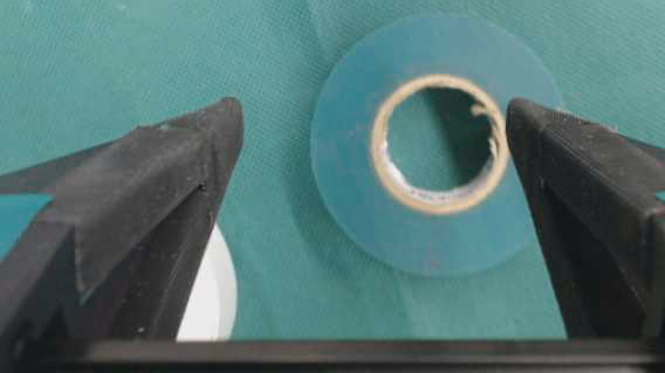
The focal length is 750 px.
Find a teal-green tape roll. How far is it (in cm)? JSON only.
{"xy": [439, 226], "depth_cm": 22.1}
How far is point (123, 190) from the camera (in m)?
0.104
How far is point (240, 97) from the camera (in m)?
0.234
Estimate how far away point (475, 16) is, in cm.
22.8
